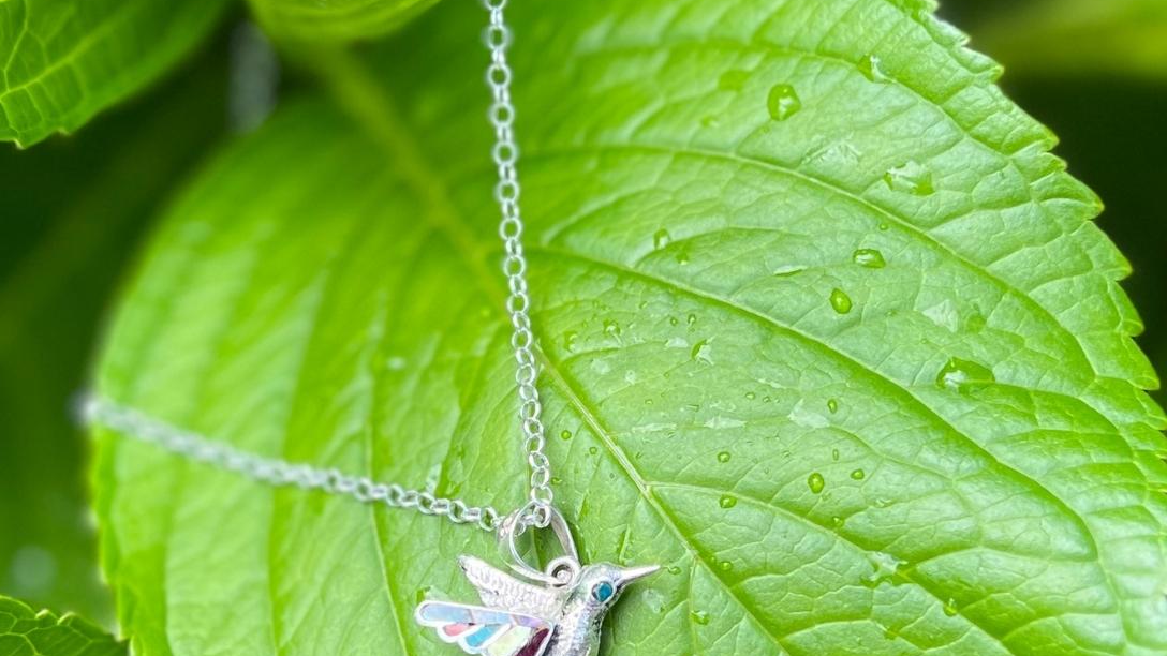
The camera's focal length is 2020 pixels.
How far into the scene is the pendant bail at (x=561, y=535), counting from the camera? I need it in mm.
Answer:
170 millimeters
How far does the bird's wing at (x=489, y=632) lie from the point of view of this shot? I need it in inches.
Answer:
6.6 inches
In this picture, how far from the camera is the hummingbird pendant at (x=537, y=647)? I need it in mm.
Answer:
167 millimeters
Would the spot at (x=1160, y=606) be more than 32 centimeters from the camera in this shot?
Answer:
No
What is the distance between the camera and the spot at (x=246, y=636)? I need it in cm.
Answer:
17.7 centimeters
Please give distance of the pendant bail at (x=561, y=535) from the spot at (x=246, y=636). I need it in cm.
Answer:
3.0 centimeters
